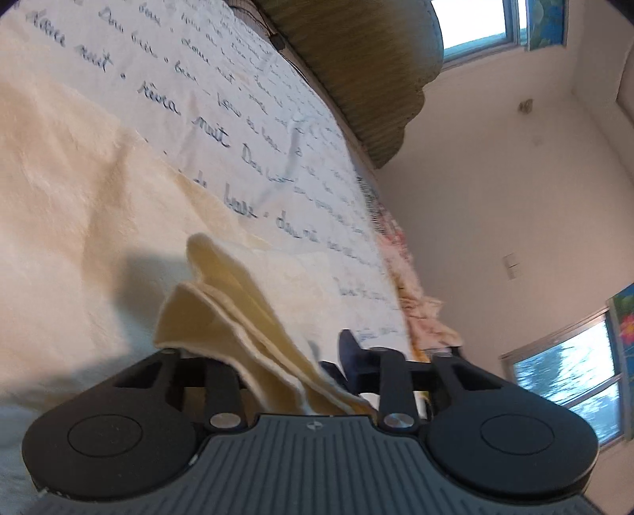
- What's the straight distance from the surface at [75, 298] over to the surface at [178, 277]? [cm]
- 6.3cm
- Give me the depth of the surface at [433, 89]. [cm]
- 163.7cm
- Give me the difference in range between the surface at [343, 107] and the surface at [131, 75], the first being farther. [cm]
- 150.4cm
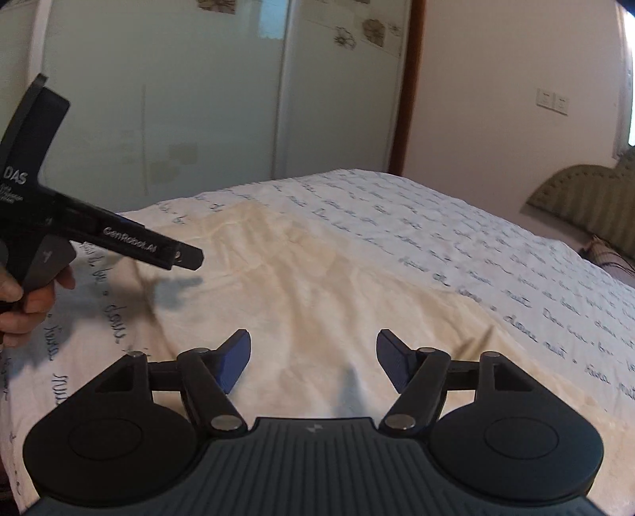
- What's the straight distance from the surface at [387, 297] over to the surface at [192, 45]? [cm]
- 81.6cm
- Give me the depth of the surface at [192, 45]. [cm]
- 59.4cm
- Give me the difference in range between the surface at [381, 28] and the surface at [254, 294], the first being farther. [cm]
- 79.2cm
